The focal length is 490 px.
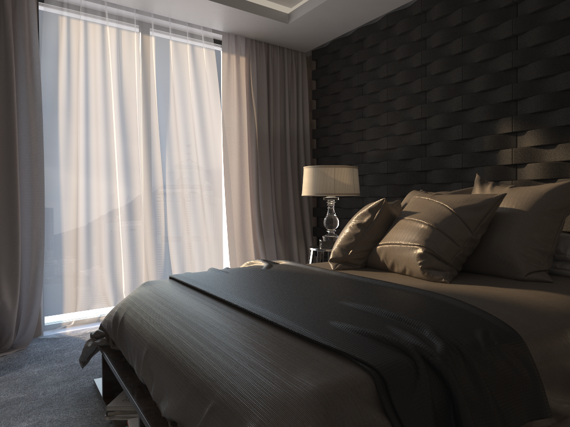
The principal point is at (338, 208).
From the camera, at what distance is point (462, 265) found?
7.93 ft

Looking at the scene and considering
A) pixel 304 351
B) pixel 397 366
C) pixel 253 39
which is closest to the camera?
pixel 397 366

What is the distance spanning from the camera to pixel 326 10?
3.93 meters

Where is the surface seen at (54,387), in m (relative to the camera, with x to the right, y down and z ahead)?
(-1.50, 0.94, 2.58)

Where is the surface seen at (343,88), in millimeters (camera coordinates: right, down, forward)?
(47, -1121, 4571)

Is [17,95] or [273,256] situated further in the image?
[273,256]

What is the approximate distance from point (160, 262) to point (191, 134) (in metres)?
1.12

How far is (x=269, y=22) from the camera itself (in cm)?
420

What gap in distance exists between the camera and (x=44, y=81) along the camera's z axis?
11.4ft

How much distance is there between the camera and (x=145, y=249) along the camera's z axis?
3970 millimetres

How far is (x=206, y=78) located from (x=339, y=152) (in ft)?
4.48

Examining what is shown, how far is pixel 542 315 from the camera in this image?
5.57ft

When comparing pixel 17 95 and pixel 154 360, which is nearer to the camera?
pixel 154 360

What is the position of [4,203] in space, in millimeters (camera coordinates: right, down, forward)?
(-2195, -32, 3217)

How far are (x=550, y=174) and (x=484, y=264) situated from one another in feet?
2.86

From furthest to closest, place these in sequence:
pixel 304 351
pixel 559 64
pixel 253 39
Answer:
pixel 253 39, pixel 559 64, pixel 304 351

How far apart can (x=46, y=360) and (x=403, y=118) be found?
2.98 meters

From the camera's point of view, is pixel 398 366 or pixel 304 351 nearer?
pixel 398 366

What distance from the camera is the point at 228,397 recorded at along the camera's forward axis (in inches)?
48.9

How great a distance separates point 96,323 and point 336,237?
1955 mm

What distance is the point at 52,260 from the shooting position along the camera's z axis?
3.54 m

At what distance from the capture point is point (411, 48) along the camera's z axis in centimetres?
378

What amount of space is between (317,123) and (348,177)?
148 centimetres
